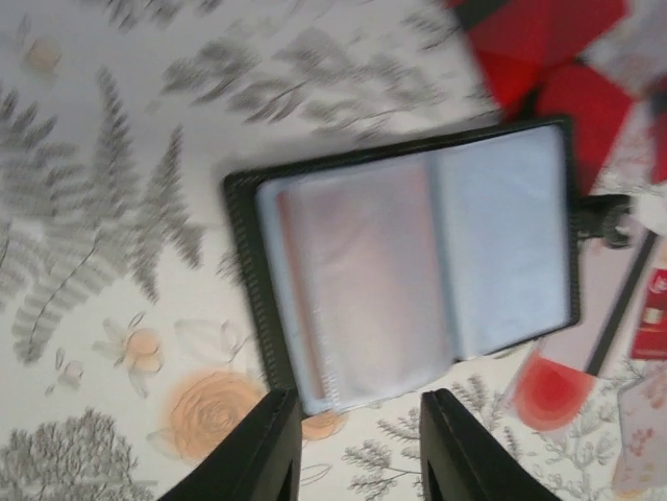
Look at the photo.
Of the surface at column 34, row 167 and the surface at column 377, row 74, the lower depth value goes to the surface at column 34, row 167.
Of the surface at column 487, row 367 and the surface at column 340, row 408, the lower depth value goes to the surface at column 340, row 408.
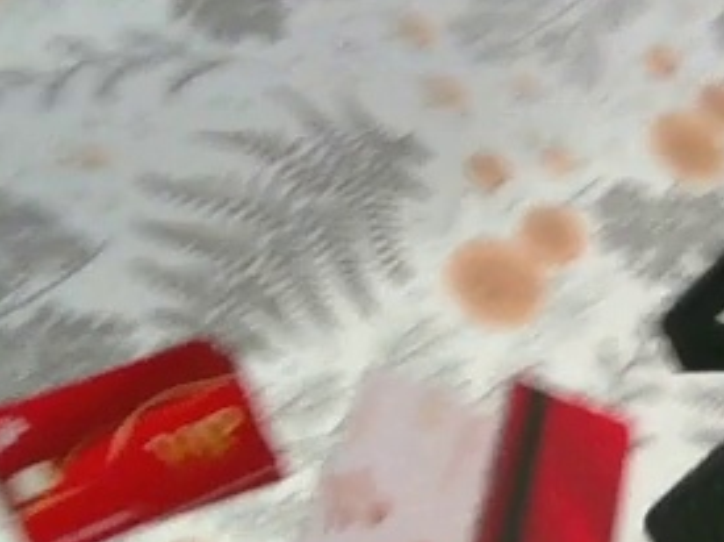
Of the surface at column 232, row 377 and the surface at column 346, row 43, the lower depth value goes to the surface at column 232, row 377.
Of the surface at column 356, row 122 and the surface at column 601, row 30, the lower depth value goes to the surface at column 356, row 122.
